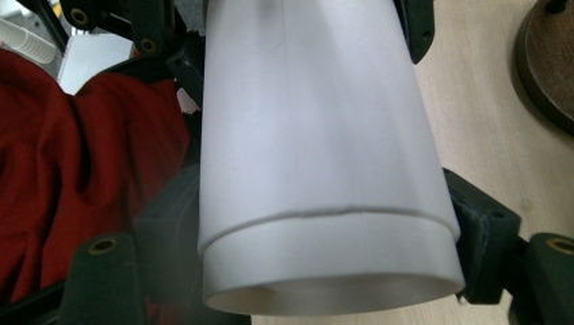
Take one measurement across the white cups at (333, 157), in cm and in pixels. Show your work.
True size ≈ 5.5 cm
Endpoints: (202, 157), (437, 157)
Size in pixels = 437 - 202 = 235 px
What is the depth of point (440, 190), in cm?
6.4
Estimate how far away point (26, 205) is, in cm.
22.7
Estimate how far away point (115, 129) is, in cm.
26.8
